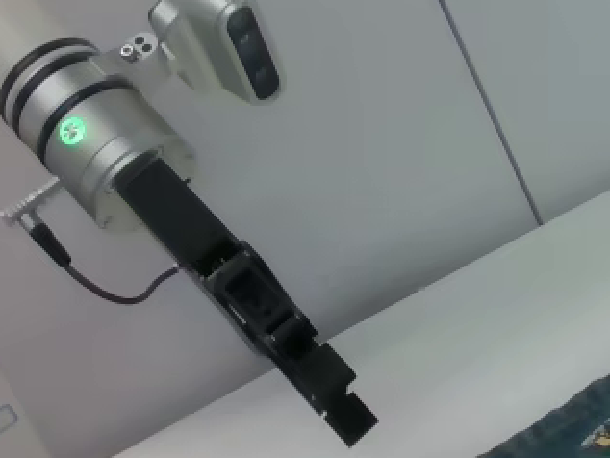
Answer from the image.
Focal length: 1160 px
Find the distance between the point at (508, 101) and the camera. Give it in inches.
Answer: 34.4 inches
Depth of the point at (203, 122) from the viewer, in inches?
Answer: 32.9 inches
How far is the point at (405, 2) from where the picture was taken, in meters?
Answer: 0.845 meters
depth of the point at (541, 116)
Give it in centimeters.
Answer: 88.0 centimeters
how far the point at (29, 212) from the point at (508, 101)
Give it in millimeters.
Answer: 353 millimeters
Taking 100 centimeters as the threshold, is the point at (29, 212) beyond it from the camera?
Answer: no
